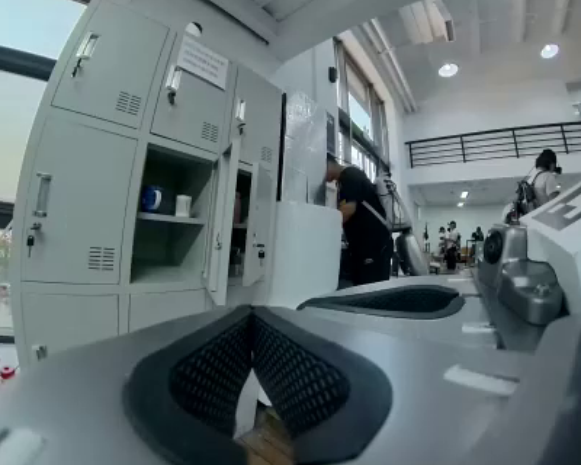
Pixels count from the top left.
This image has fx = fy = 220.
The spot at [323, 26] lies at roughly 128 cm from the camera.
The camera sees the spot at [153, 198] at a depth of 61 cm.
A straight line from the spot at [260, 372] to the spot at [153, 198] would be 68 cm long.
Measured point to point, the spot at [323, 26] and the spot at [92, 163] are 184 cm apart.
